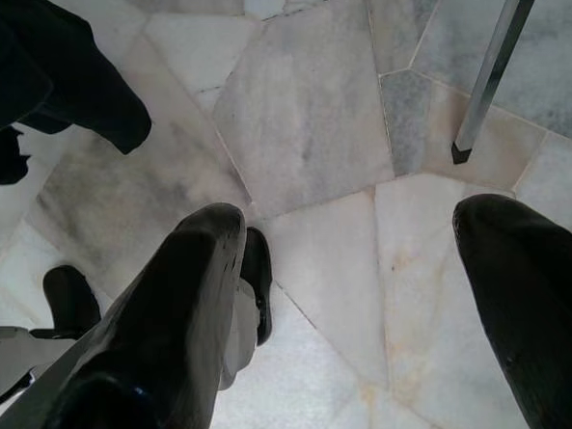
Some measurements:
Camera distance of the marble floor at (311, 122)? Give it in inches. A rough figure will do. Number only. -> 25
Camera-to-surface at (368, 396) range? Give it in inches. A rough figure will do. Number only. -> 26
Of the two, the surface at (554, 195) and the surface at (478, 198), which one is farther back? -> surface at (554, 195)
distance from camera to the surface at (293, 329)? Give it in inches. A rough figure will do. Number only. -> 26
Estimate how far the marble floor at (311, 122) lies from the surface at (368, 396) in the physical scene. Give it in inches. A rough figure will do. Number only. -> 19
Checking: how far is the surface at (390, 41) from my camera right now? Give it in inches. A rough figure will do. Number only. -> 25
